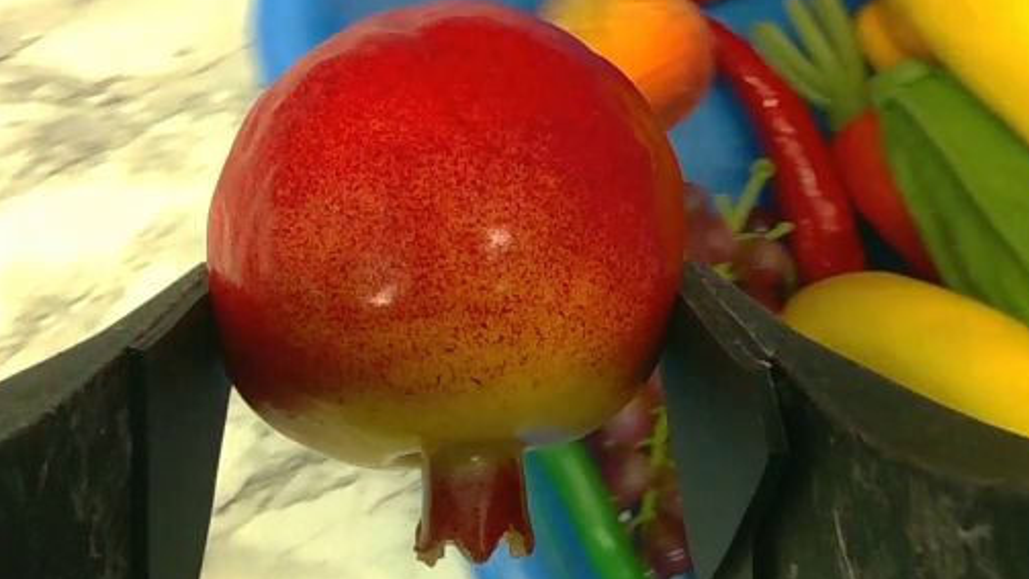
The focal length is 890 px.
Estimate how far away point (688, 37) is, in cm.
29.3
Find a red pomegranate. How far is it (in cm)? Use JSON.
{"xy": [446, 213], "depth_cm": 10.7}
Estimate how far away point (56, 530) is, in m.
0.08
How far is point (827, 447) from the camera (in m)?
0.08
